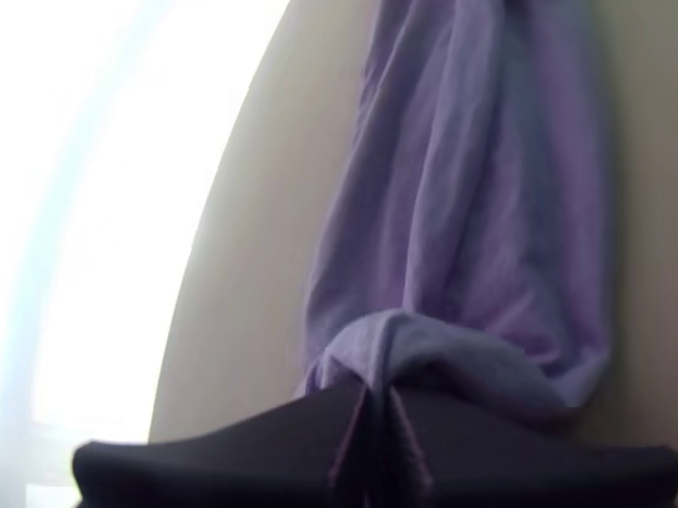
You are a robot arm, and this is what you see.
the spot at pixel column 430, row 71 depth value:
24.8 cm.
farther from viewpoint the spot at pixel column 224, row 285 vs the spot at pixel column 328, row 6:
The spot at pixel column 328, row 6.
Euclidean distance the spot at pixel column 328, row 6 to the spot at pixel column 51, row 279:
47.8 cm.
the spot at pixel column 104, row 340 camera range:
52.1 cm.
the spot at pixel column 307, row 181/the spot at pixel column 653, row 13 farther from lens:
The spot at pixel column 307, row 181.
